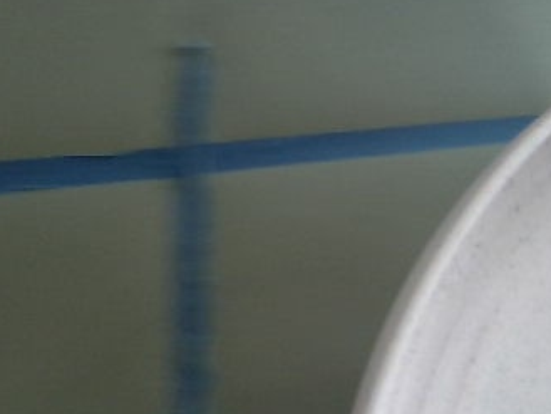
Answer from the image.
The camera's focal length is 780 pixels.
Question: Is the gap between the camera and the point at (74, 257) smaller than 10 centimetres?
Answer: no

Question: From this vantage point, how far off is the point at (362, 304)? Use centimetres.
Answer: It's 26.5 centimetres away.

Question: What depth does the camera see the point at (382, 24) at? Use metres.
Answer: Looks like 0.258 metres.

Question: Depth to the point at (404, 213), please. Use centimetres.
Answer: Close to 26.8 centimetres.

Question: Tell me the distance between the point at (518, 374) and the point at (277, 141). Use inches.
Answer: About 4.0 inches, straight-line.

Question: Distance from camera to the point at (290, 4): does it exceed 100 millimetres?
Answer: yes

